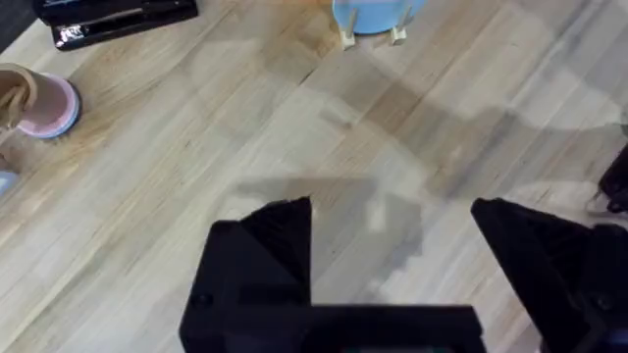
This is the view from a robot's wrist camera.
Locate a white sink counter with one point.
I can't tell, because I don't see any white sink counter.
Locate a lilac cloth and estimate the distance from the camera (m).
No lilac cloth in view, so I can't say.
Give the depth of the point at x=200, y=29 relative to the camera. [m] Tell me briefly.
0.474 m from the camera.
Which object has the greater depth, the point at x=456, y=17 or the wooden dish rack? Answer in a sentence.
This photo doesn't show any wooden dish rack.
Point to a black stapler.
x=112, y=15
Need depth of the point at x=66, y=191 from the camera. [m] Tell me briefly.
Depth: 0.444 m.
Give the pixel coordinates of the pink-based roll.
x=44, y=103
